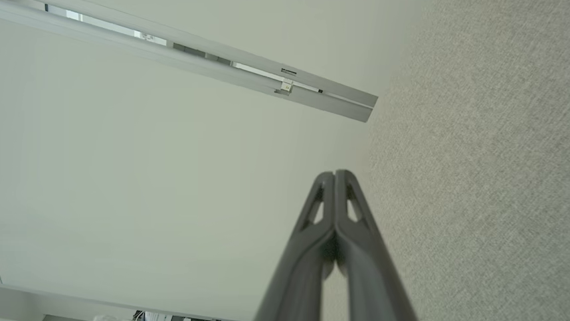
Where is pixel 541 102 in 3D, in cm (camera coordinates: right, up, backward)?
(14.9, 3.4, -17.3)

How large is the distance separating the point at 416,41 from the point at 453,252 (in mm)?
262

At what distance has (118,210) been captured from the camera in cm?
103.5

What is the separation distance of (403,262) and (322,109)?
0.578m

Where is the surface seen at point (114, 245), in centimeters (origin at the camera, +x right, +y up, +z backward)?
(-54.8, -27.5, -112.6)

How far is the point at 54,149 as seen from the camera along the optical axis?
921mm

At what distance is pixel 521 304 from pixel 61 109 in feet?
3.227

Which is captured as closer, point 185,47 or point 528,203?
point 528,203

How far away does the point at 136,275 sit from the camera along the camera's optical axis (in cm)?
120.8

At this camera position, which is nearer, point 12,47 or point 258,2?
point 258,2

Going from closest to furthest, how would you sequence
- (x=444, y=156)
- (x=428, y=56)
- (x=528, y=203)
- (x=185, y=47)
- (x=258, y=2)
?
(x=528, y=203) → (x=444, y=156) → (x=428, y=56) → (x=258, y=2) → (x=185, y=47)

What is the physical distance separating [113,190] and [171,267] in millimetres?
354

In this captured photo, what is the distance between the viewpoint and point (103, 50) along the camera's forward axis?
0.764 metres

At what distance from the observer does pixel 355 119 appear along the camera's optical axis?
2.693 feet

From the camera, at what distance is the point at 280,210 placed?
3.308 feet

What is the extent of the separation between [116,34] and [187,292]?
91.7 centimetres

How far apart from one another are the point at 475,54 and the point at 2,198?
1.270 m

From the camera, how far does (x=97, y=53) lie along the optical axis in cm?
76.8

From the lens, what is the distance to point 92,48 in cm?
76.2

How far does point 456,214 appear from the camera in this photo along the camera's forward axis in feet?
0.730

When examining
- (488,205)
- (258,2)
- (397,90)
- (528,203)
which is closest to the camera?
(528,203)

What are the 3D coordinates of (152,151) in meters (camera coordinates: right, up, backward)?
(-0.347, 0.025, -0.908)
